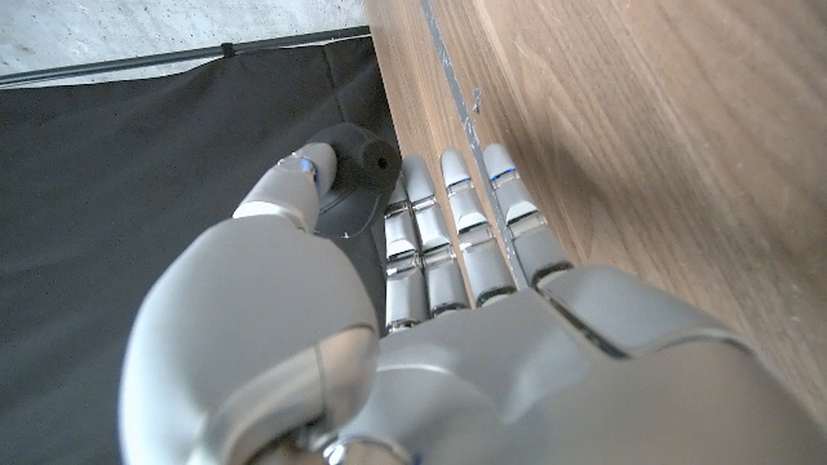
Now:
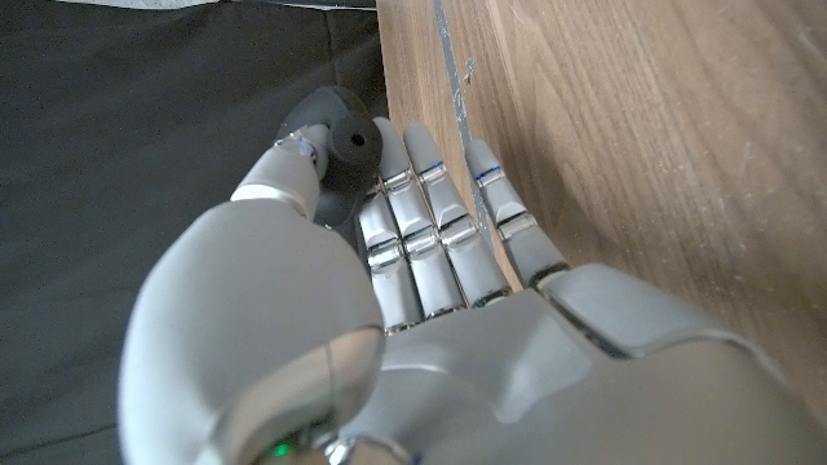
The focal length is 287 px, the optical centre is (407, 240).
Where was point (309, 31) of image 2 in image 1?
[310, 68]
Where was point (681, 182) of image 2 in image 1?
[718, 220]
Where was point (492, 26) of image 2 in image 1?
[497, 59]
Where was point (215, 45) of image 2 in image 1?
[224, 97]
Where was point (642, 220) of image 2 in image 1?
[680, 254]
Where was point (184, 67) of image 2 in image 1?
[199, 123]
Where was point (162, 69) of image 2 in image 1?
[179, 128]
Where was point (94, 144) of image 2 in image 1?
[127, 209]
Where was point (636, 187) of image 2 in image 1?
[669, 222]
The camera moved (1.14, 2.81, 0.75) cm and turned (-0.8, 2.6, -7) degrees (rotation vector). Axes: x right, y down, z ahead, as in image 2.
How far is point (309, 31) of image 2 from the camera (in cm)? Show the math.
Same point in image 1: (310, 68)
Lens distortion: small, but non-square pixels can throw off triangulation
Estimated depth ~ 64.3 cm
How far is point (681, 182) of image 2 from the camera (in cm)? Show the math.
Same point in image 1: (718, 220)
Lens distortion: small
Without the rotation = (718, 220) rotated by (0.8, -2.6, 7) degrees = (691, 253)
Shift in y = 253 - 182 = 71 px
Pixels from centre = 253 - 240 = 13 px
Depth = (focal length * move down - pixels from centre * move ahead) / shift = (287 * 2.81 - 13 * 0.75) / 71 = (806.47 - 9.75) / 71 = 796.72 / 71 = 11.2 cm
